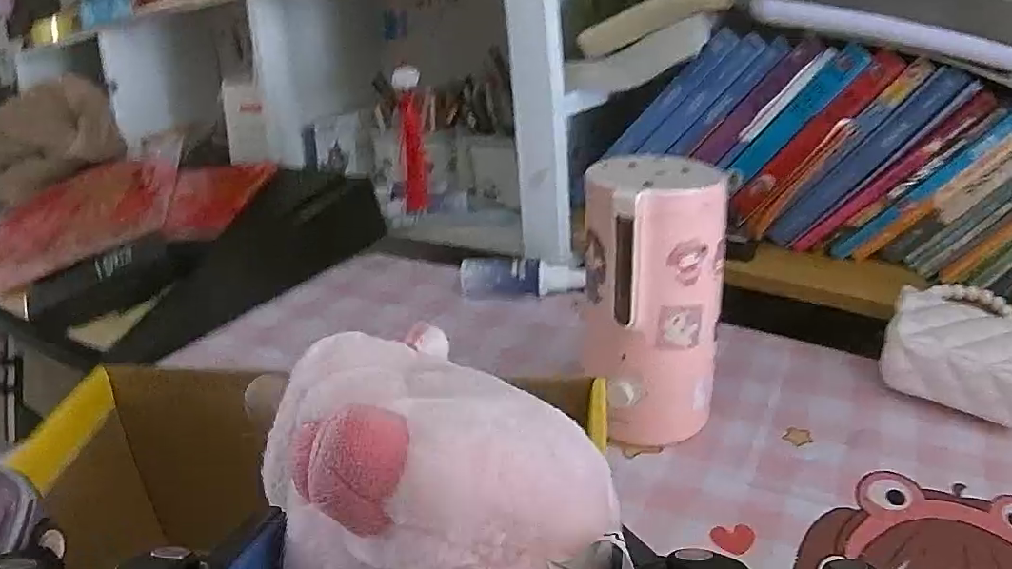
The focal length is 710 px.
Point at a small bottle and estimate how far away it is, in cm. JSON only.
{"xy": [517, 278], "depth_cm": 59.9}
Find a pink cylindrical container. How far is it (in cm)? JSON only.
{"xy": [655, 302], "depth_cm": 36.8}
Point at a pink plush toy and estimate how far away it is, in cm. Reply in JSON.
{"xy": [446, 511], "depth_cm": 10.1}
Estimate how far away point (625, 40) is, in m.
0.54
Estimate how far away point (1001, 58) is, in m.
0.37
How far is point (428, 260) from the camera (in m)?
0.73
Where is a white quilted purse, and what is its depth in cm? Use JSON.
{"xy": [960, 354], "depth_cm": 37.4}
